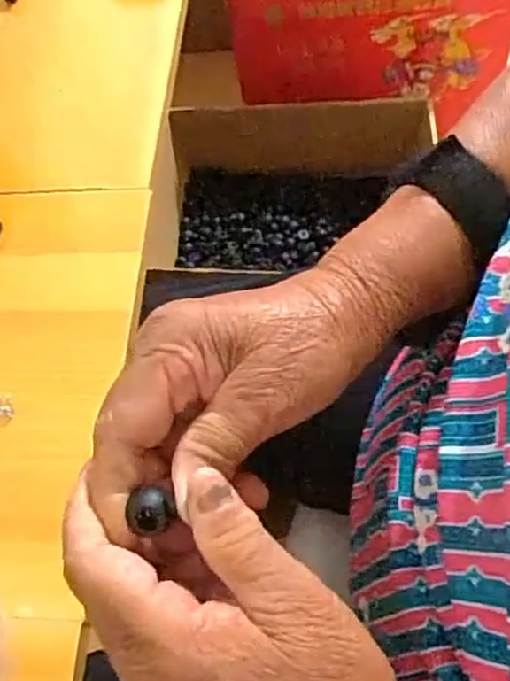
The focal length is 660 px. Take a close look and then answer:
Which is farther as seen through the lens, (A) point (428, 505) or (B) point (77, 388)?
(B) point (77, 388)

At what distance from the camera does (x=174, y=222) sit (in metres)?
0.878

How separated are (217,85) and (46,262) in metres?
0.497

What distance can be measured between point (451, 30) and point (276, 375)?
2.443ft

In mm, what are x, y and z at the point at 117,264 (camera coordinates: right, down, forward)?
(-95, -52, 456)

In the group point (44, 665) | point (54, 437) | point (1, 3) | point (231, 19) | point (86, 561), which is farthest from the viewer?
point (231, 19)

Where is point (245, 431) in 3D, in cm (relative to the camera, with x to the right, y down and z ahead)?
(-0.3, 3.3, 23.7)

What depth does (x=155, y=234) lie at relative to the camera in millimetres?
878

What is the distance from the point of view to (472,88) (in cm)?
89.3

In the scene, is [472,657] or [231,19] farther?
[231,19]

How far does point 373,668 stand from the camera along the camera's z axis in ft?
0.677

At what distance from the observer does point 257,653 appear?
19.9 cm

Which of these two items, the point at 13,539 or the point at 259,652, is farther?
the point at 13,539

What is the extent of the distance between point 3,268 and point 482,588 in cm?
37.8

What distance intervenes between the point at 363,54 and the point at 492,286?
0.695 meters

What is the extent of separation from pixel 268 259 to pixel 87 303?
18.24 inches

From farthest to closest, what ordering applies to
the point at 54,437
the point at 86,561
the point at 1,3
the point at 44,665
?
the point at 1,3
the point at 54,437
the point at 44,665
the point at 86,561

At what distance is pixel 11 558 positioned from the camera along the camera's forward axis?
0.365 meters

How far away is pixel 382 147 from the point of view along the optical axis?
2.984 feet

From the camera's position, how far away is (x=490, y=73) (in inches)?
34.92

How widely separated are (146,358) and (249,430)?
0.046m

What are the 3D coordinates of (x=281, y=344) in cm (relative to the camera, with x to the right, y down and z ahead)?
(1.0, 0.2, 24.2)

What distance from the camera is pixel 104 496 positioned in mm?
233
